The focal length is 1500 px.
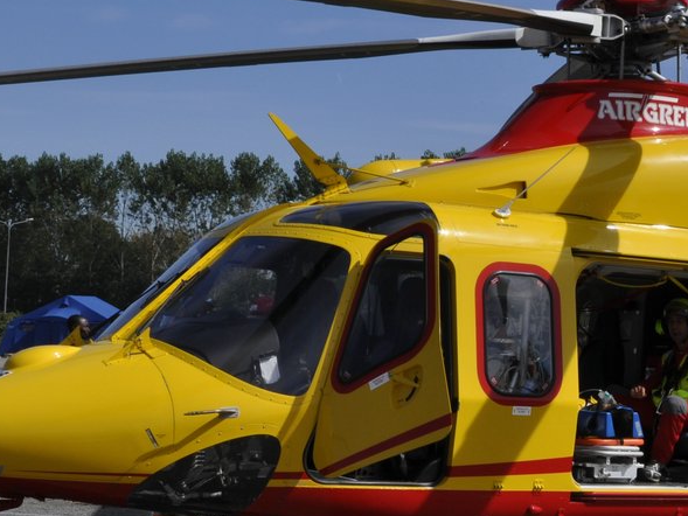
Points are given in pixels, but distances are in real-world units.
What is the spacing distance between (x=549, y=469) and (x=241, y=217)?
251cm

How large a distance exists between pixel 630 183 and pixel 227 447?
317cm

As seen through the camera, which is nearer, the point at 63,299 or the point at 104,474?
the point at 104,474

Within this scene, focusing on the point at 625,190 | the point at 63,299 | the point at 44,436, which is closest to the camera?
the point at 44,436

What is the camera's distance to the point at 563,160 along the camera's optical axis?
959 cm

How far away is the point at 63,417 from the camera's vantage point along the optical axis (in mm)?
8203

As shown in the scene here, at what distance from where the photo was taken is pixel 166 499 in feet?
27.4

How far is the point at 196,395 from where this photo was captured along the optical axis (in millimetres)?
8430

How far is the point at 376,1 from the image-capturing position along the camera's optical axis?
8200 millimetres

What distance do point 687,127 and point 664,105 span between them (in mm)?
262

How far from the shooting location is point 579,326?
10588mm

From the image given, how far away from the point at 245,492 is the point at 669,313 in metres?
3.37

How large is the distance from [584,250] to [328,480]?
7.25 ft

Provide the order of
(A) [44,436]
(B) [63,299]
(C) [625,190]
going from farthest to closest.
(B) [63,299] → (C) [625,190] → (A) [44,436]

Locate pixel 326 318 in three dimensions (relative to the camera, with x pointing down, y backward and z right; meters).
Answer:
(0.35, -8.81, -0.10)

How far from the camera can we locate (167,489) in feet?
27.4

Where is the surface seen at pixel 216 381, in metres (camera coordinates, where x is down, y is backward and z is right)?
(0.69, -8.52, -0.71)

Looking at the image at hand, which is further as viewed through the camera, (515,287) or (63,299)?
(63,299)

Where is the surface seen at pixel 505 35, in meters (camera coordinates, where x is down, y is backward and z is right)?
(-1.42, -9.55, 1.03)

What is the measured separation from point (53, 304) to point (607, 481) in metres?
53.7

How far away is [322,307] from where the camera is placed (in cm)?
883

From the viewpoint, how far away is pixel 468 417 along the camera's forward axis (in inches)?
348
